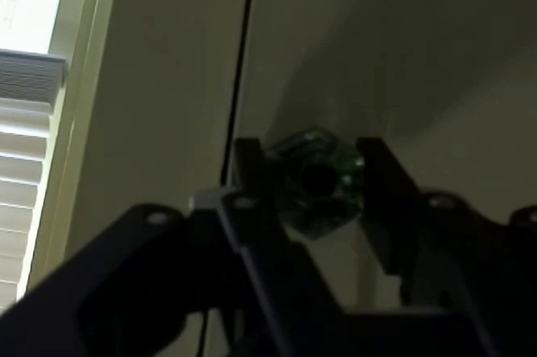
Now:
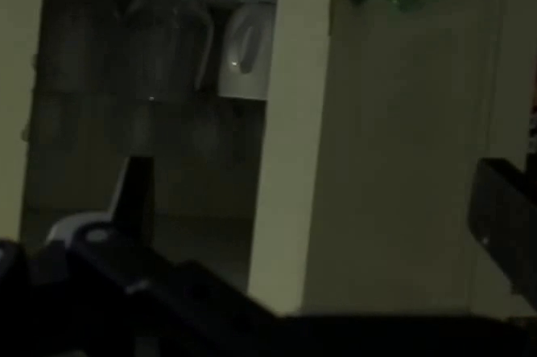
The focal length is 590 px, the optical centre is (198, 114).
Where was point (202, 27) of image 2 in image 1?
hidden
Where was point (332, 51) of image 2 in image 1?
out of view
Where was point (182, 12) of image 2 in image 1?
hidden
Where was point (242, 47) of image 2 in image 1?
out of view
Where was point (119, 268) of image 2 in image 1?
on the gripper
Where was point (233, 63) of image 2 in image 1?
out of view
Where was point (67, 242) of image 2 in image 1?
on the gripper
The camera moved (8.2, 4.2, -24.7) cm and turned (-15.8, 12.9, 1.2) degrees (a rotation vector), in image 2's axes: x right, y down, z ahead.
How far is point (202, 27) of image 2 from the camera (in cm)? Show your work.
Match in image 1: hidden, so can't triangulate
Depth by eye ≈ 59.2 cm
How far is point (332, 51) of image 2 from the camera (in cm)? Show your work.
Match in image 1: out of view, so can't triangulate
Depth by eye ≈ 20.7 cm
